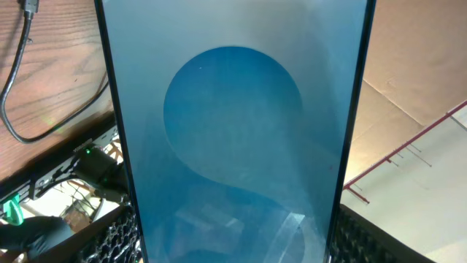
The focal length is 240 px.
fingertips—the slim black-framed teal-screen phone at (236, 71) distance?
~57 mm
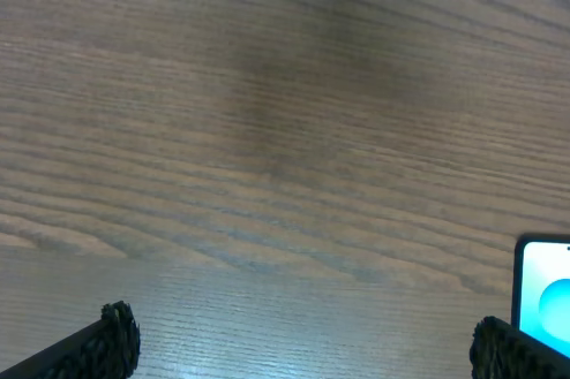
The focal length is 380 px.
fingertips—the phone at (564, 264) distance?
~265 mm
